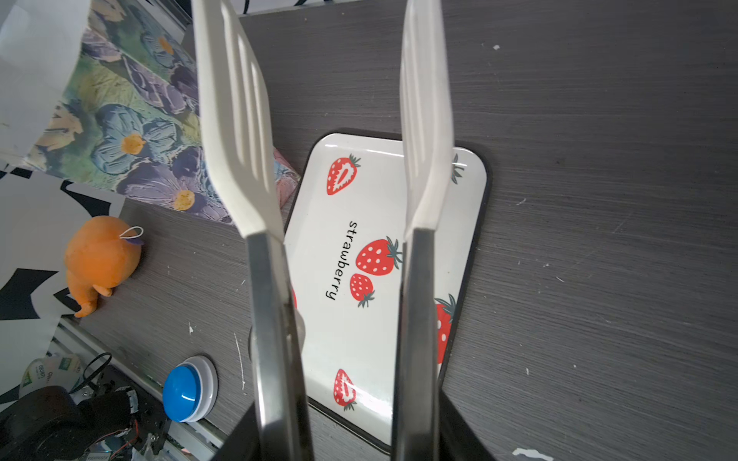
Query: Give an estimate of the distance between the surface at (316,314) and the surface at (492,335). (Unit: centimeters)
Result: Estimated: 21.9 cm.
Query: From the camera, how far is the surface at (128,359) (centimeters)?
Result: The surface at (128,359) sits about 48.6 cm away.
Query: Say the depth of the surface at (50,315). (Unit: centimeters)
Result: 57.3 cm from the camera.
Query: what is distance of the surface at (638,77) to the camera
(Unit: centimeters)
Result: Maybe 29.0 cm.
